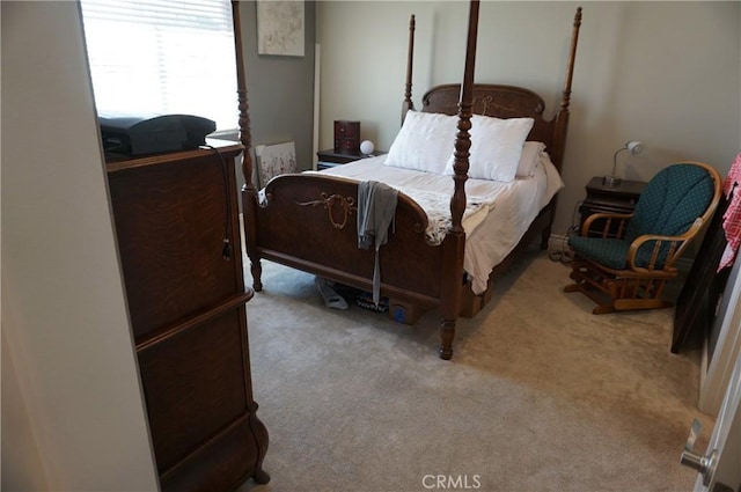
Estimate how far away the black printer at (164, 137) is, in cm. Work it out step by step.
Endpoints: (101, 135), (216, 129)
Physical size ≈ 27.0 cm
Apparent size = √((216 − 101)² + (135 − 129)²) = 115 px
Focal length ≈ 480 px
Distance from the camera = focal length × physical size ÷ apparent size = 480 × 27.0 ÷ 115 = 112.7 cm
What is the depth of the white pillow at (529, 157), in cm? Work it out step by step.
Endpoints: (536, 141), (525, 178)
Physical size ≈ 28.2 cm
Apparent size = √((536 − 525)² + (178 − 141)²) = 39 px
Distance from the camera = focal length × physical size ÷ apparent size = 480 × 28.2 ÷ 39 = 347.1 cm
